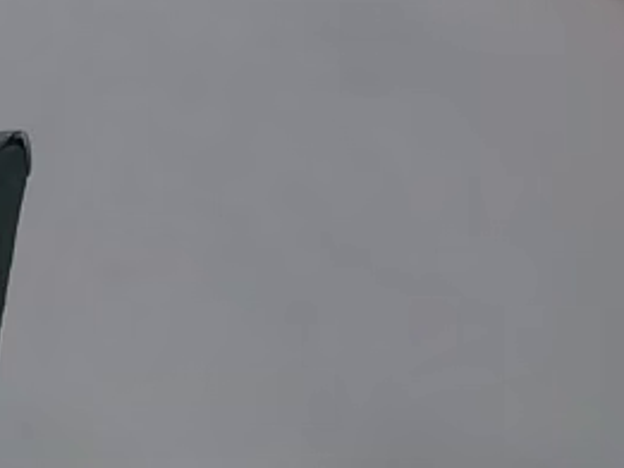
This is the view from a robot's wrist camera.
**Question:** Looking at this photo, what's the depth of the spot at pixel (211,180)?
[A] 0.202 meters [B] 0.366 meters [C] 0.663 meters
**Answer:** [A] 0.202 meters

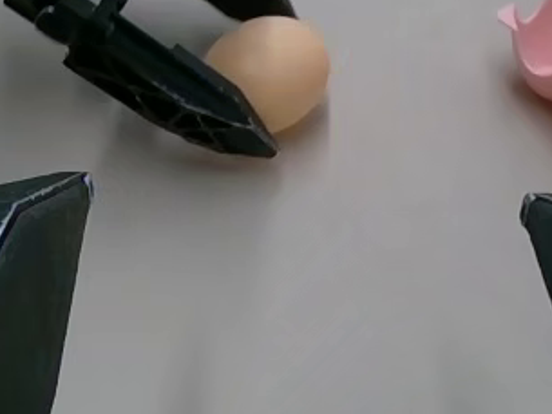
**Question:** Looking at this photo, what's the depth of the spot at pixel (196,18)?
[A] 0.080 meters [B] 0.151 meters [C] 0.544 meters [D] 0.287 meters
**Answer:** [D] 0.287 meters

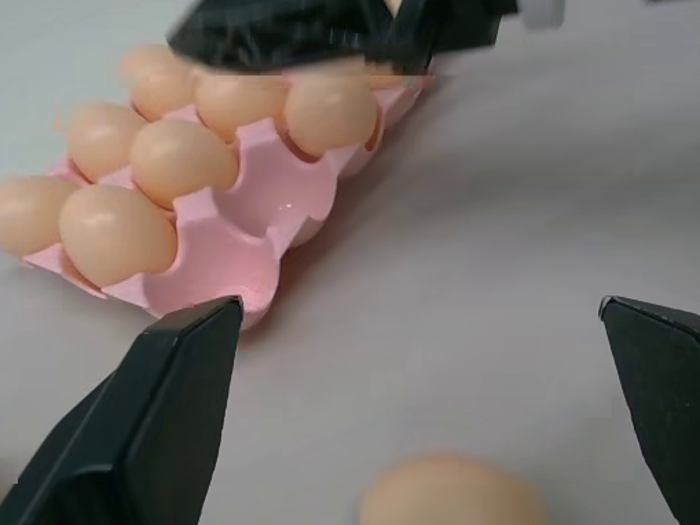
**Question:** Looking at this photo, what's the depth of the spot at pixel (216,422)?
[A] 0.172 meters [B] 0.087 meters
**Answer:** [B] 0.087 meters

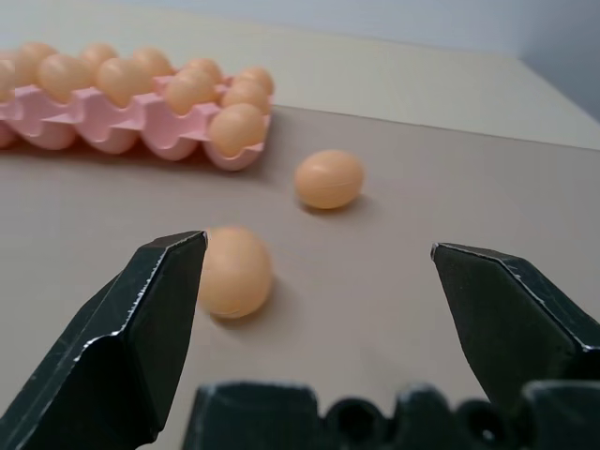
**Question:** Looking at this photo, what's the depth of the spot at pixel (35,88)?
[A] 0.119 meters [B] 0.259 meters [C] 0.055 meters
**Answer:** [B] 0.259 meters

